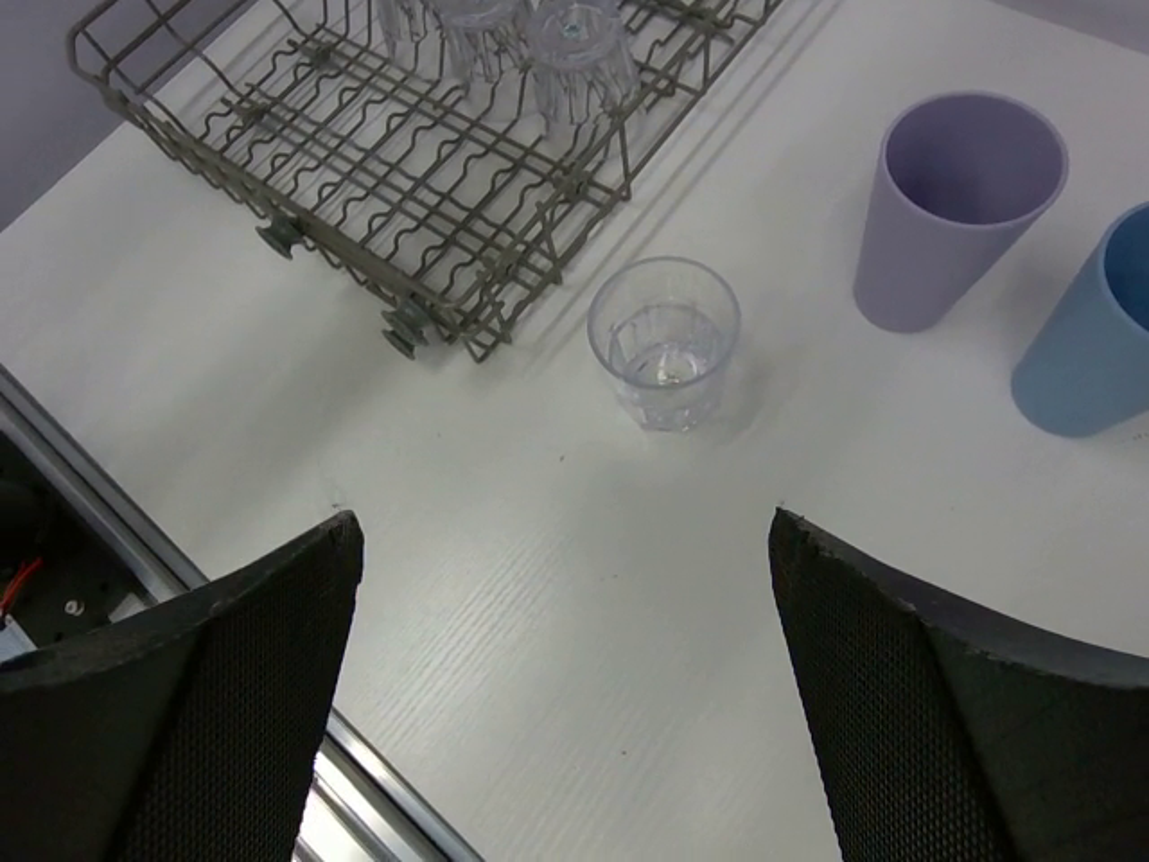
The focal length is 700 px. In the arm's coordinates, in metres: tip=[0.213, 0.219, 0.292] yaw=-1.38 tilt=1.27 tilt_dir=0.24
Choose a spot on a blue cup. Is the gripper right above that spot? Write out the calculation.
Blue cup: at (1083, 376)
Going straight down, the gripper lands at: (644, 655)
Offset right in the picture ≈ 0.233 m
Offset up in the picture ≈ 0.124 m
Picture right, in the arm's axes = (cos(yaw), sin(yaw)) = (cos(-1.38), sin(-1.38)) = (0.190, -0.982)
Picture up, in the arm's axes = (-sin(yaw), cos(yaw)) = (0.982, 0.190)
Move = offset right × picture right + offset up × picture up = 0.233 × (0.190, -0.982) + 0.124 × (0.982, 0.190) = (0.166, -0.205) m
Goal = tip + move = (0.213, 0.219) + (0.166, -0.205) = (0.379, 0.014) m
Length of the move = √(0.166² + (-0.205)²) = 0.264 m
Lined up (within 0.02 m)? 0.264 ≥ 0.02, so no
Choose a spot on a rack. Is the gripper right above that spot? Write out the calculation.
Rack: at (453, 211)
Going straight down, the gripper lands at: (644, 655)
Offset right in the picture ≈ -0.131 m
Offset up in the picture ≈ 0.330 m
Picture right, in the arm's axes = (cos(yaw), sin(yaw)) = (cos(-1.38), sin(-1.38)) = (0.190, -0.982)
Picture up, in the arm's axes = (-sin(yaw), cos(yaw)) = (0.982, 0.190)
Move = offset right × picture right + offset up × picture up = -0.131 × (0.190, -0.982) + 0.330 × (0.982, 0.190) = (0.299, 0.191) m
Goal = tip + move = (0.213, 0.219) + (0.299, 0.191) = (0.512, 0.410) m
Length of the move = √(0.299² + 0.191²) = 0.355 m
Lined up (within 0.02 m)? 0.355 ≥ 0.02, so no
